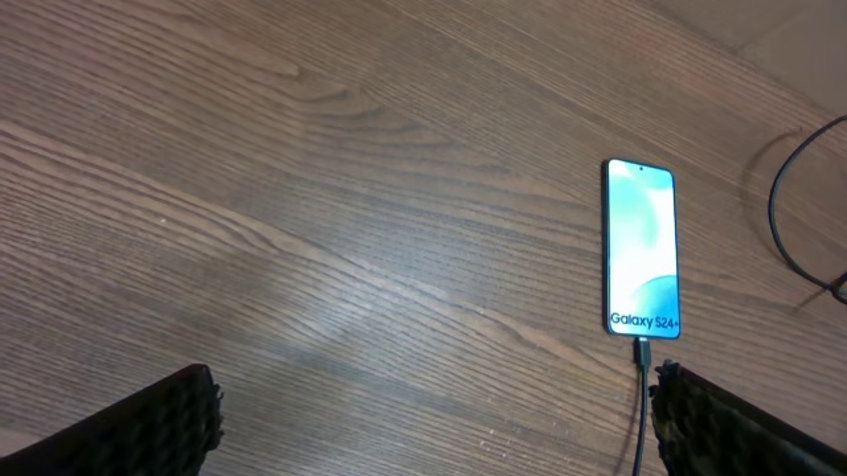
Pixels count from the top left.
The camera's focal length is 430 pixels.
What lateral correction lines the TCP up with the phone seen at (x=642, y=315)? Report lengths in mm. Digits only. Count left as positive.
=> -187
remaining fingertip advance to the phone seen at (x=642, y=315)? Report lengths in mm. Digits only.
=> 230
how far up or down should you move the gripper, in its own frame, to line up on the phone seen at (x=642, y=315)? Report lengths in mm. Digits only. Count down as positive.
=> 148
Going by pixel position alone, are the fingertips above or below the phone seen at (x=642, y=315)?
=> below
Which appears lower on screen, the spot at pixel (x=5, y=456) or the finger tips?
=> the spot at pixel (x=5, y=456)
